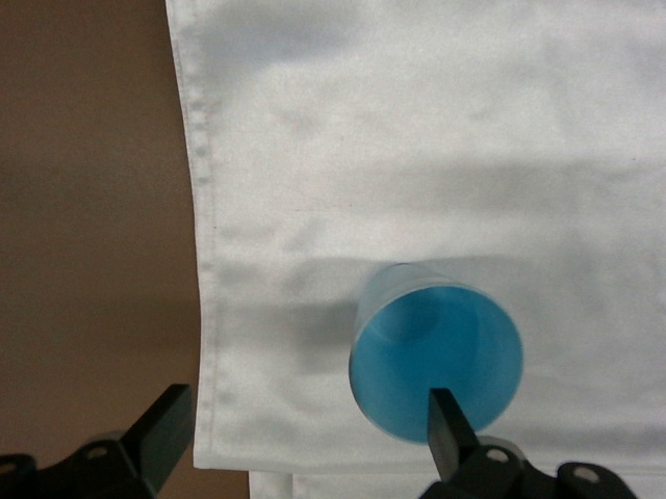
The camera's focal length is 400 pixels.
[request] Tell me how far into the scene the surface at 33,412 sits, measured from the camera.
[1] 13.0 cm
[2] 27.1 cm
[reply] 2
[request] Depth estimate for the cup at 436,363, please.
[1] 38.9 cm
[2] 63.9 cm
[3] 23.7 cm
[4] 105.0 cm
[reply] 3
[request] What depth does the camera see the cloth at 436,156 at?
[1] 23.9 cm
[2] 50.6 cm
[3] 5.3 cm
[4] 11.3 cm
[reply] 1
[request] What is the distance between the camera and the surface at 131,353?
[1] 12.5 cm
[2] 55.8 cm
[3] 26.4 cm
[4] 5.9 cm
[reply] 3
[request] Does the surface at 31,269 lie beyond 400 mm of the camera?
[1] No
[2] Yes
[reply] 1
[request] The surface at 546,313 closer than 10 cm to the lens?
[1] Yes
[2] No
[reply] 2
